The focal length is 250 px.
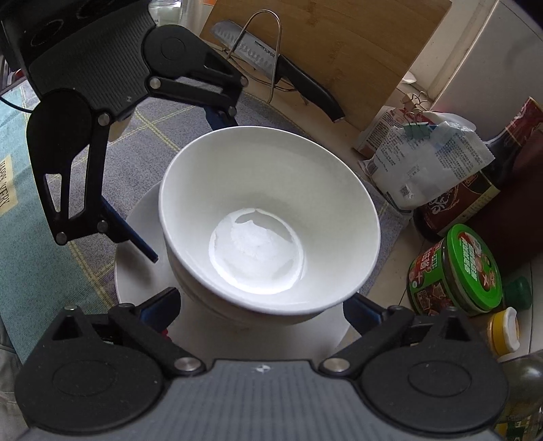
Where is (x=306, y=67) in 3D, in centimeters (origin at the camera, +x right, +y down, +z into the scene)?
(6.1, -23.1, 29.6)

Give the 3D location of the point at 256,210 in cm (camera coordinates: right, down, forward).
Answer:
(-0.4, -1.2, 13.8)

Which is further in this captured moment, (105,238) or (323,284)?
(105,238)

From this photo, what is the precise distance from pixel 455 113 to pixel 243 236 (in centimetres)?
36.2

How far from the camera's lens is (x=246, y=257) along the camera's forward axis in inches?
4.84

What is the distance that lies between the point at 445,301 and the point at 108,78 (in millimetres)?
327

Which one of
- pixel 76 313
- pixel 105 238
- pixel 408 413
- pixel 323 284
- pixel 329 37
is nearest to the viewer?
pixel 408 413

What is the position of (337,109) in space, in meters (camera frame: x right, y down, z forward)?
(0.095, -0.156, 0.284)

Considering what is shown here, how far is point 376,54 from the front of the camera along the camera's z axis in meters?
0.239

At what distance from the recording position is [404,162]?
26.9cm

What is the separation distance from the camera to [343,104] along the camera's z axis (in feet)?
0.963

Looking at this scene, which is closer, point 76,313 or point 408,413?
point 408,413

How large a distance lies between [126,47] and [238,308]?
0.517 feet

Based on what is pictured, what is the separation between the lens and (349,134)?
375 mm

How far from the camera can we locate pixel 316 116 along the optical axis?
1.237 ft

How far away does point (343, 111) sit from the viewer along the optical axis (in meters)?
0.286

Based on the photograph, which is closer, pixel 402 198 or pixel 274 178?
pixel 274 178

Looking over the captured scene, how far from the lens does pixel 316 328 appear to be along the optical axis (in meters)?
0.176

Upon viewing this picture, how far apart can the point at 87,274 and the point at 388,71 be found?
39.7 cm

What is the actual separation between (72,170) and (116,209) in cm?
9.1

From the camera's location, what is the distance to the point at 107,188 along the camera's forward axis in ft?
0.735

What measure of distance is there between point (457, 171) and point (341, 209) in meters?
0.204

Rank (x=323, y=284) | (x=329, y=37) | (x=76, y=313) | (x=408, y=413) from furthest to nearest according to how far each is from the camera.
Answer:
(x=329, y=37) > (x=323, y=284) > (x=76, y=313) > (x=408, y=413)
